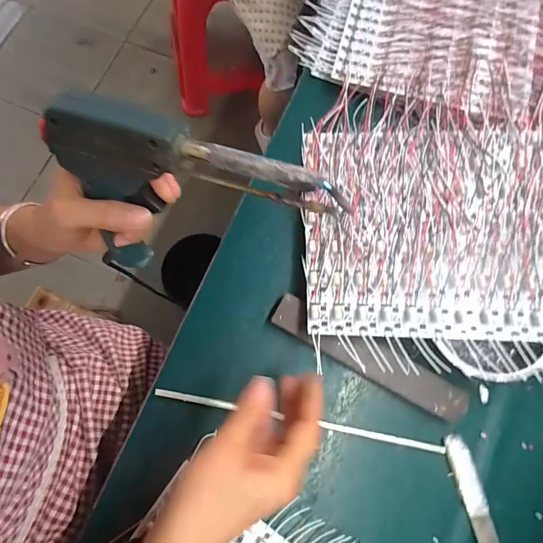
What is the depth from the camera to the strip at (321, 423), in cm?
35.8
